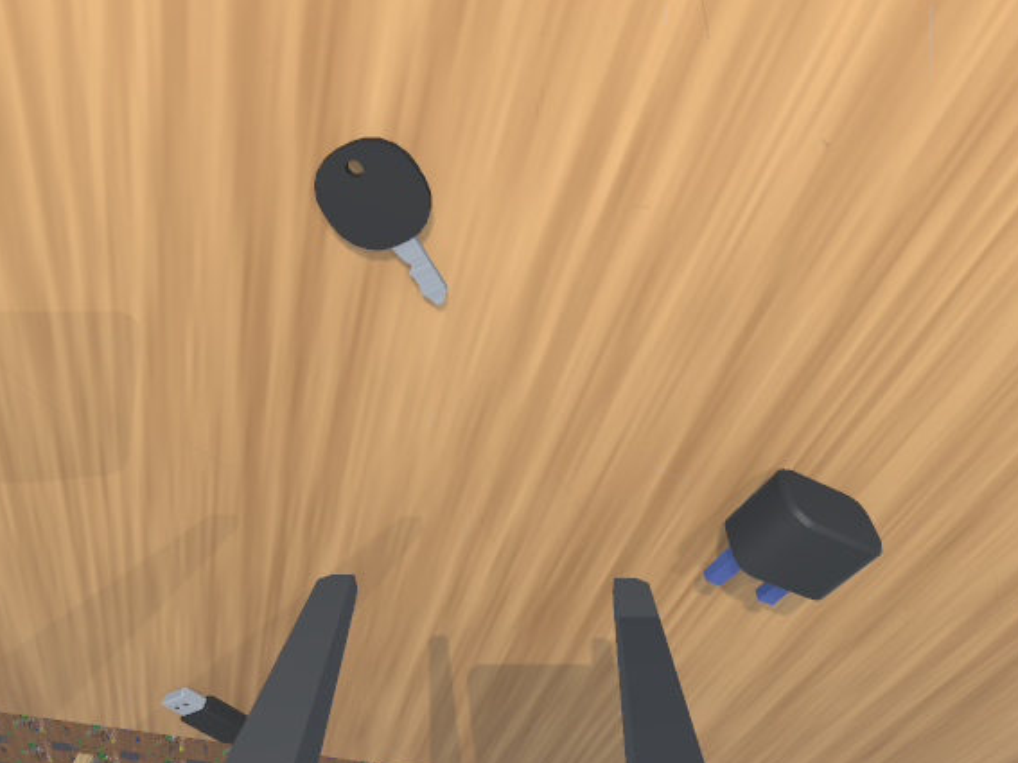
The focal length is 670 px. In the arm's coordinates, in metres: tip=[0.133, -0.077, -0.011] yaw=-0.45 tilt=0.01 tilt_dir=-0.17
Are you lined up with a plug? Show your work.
Plug: at (796, 539)
Spot straight below the gripper: (501, 356)
Gap right in the picture ≈ 0.085 m
Gap up in the picture ≈ -0.047 m
Picture right, in the arm's axes = (cos(yaw), sin(yaw)) = (cos(-0.45), sin(-0.45)) = (0.900, -0.435)
Picture up, in the arm's axes = (-sin(yaw), cos(yaw)) = (0.435, 0.900)
Move = gap right × picture right + gap up × picture up = 0.085 × (0.900, -0.435) + (-0.047) × (0.435, 0.900) = (0.056, -0.079) m
Goal = tip + move = (0.133, -0.077) + (0.056, -0.079) = (0.189, -0.156) m
Distance to move = √(0.056² + (-0.079)²) = 0.097 m
Lined up (within 0.02 m)? 0.097 ≥ 0.02, so no
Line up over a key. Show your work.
Key: at (381, 205)
Spot straight below the gripper: (501, 356)
Gap right in the picture ≈ -0.026 m
Gap up in the picture ≈ 0.045 m
Picture right, in the arm's axes = (cos(yaw), sin(yaw)) = (cos(-0.45), sin(-0.45)) = (0.900, -0.435)
Picture up, in the arm's axes = (-sin(yaw), cos(yaw)) = (0.435, 0.900)
Move = gap right × picture right + gap up × picture up = -0.026 × (0.900, -0.435) + 0.045 × (0.435, 0.900) = (-0.004, 0.052) m
Goal = tip + move = (0.133, -0.077) + (-0.004, 0.052) = (0.129, -0.025) m
Distance to move = √((-0.004)² + 0.052²) = 0.052 m
Lined up before the move (within 0.02 m)? 0.052 ≥ 0.02, so no
